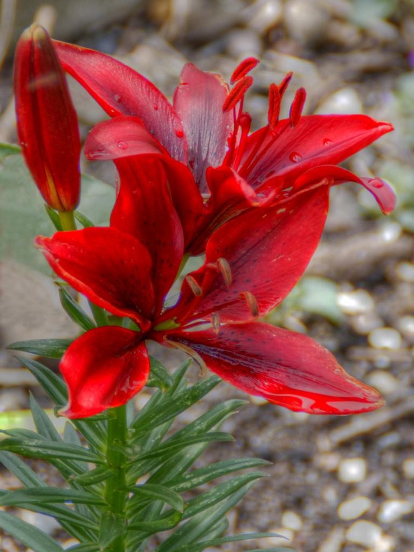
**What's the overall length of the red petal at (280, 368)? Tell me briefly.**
Roughly 8.5 cm at its longest.

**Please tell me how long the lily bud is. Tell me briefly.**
Somewhere around 6.5 cm.

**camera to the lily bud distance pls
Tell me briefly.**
That's 40.9 cm.

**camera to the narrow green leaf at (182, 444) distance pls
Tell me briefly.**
I'd estimate 48.4 cm.

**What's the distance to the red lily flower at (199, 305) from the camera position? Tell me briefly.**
It's roughly 46.7 cm from the lens.

